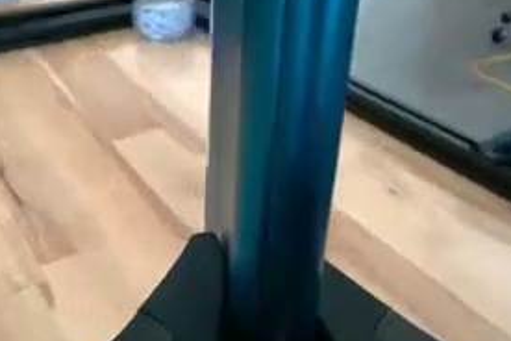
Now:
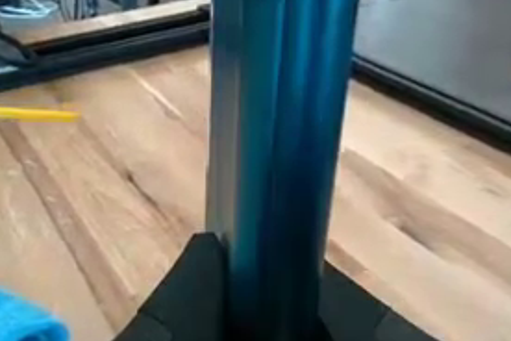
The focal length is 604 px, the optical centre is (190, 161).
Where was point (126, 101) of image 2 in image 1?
[23, 88]
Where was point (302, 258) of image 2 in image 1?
on the gripper
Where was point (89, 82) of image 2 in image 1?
out of view
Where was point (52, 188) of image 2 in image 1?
out of view
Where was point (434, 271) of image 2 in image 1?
hidden
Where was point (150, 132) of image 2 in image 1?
[39, 122]
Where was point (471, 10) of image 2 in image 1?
[435, 6]
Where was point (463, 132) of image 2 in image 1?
[376, 127]
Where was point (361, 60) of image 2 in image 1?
hidden
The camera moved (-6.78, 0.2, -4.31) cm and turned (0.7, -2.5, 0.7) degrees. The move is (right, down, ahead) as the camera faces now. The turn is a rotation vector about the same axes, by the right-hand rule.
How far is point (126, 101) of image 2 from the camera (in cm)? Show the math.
Same point in image 1: (23, 88)
Lens distortion: small
Without the rotation = (23, 88) rotated by (-0.7, 2.5, -0.7) degrees = (50, 98)
Disparity in x = 50 - 126 = -76 px
Pixels from centre = 50 - 190 = -140 px
Depth = (focal length · move right - pixels from centre · move ahead) / disparity = (604 · (-6.78) - (-140) · (-4.31)) / (-76) = (-4095.12 - 603.4) / (-76) = -4698.52 / (-76) = 61.8 cm
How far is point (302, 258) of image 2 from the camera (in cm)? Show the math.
Same point in image 1: it moves with the camera, so can't triangulate
Depth ≈ 6.8 cm
